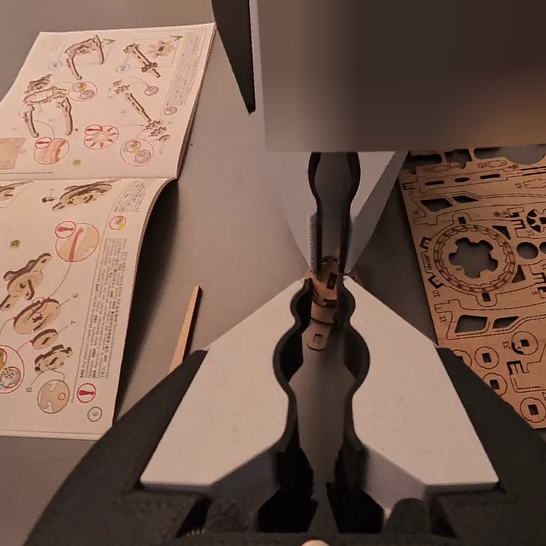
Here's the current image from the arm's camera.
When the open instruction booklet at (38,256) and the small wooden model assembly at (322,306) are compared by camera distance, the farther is the open instruction booklet.
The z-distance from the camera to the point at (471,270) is 0.168 meters.
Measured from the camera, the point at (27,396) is 0.179 meters away.
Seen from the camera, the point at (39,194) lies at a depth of 0.229 meters.
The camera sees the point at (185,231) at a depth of 0.216 meters.
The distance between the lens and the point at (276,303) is 0.116 meters.
